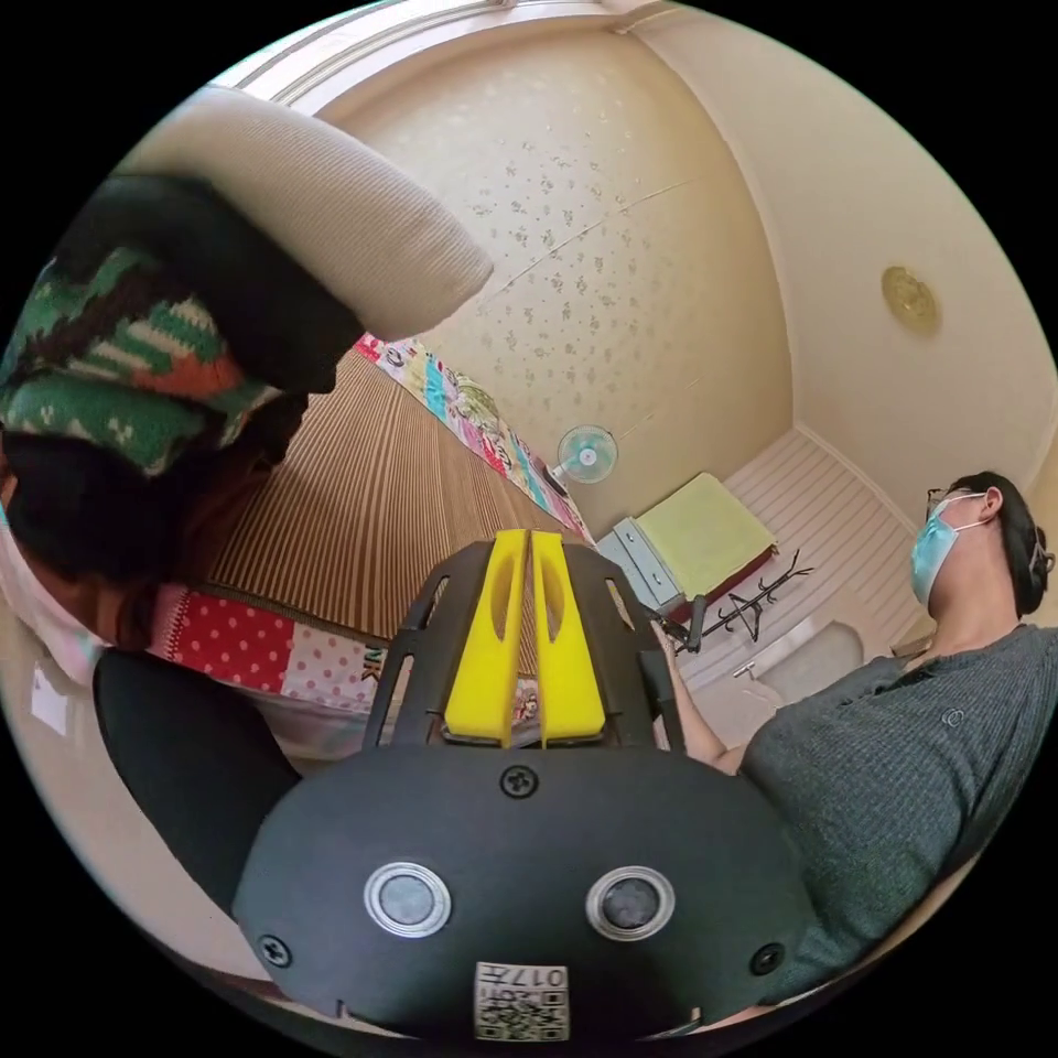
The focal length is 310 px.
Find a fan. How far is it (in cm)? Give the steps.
Position in the image: (585, 453)
Endpoints: (558, 463), (616, 446)
Span in the image = sqrt((616 - 558)^2 + (463 - 446)^2) = 60 px
Physical span ≈ 48.2 cm
Distance = focal length * physical span / span in the image = 310 * 48.2 / 60 = 249.0 cm
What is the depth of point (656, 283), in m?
1.77
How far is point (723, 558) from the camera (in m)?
2.87
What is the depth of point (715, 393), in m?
2.62
